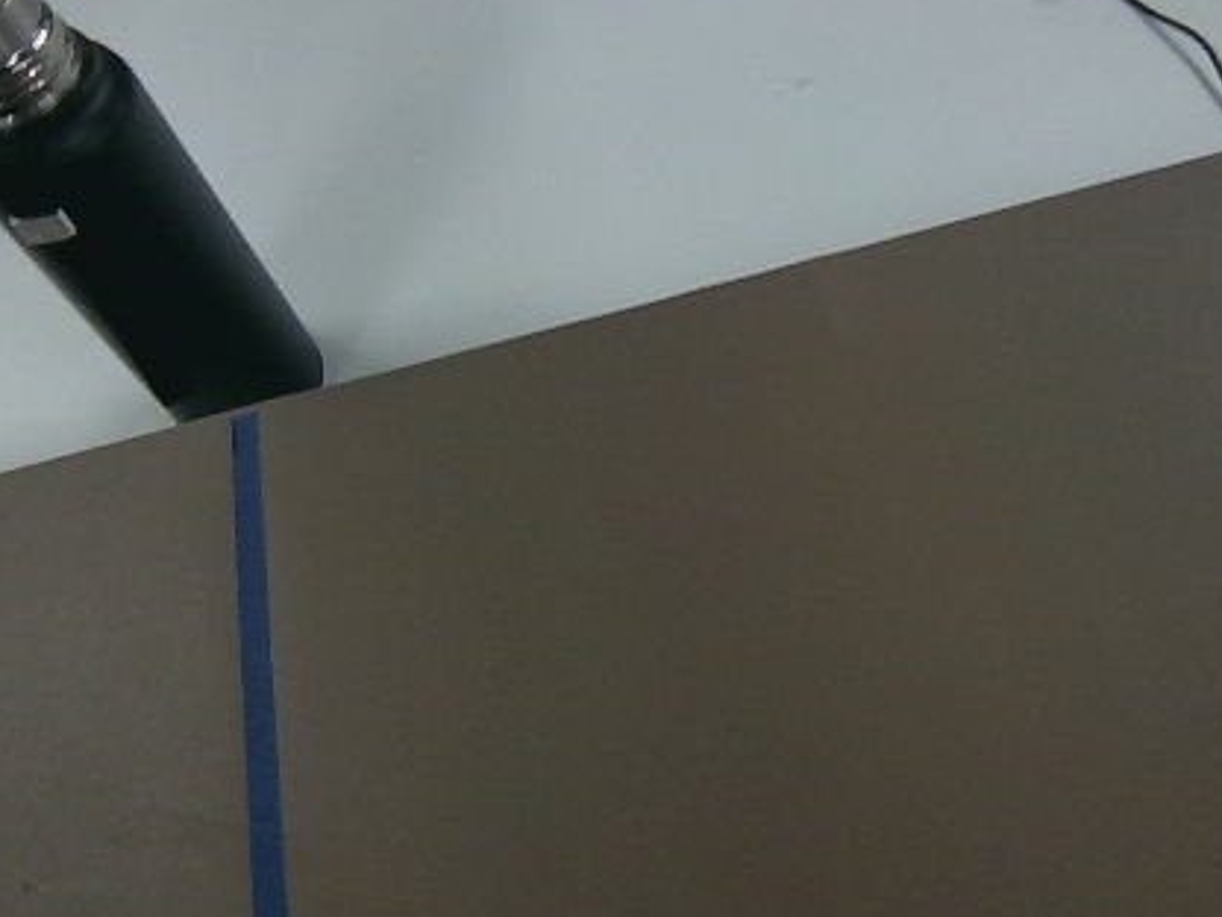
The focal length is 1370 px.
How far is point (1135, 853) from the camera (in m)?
0.346
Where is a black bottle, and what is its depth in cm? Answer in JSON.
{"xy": [110, 207], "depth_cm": 44.3}
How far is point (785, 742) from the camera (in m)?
0.376
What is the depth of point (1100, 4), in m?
0.598
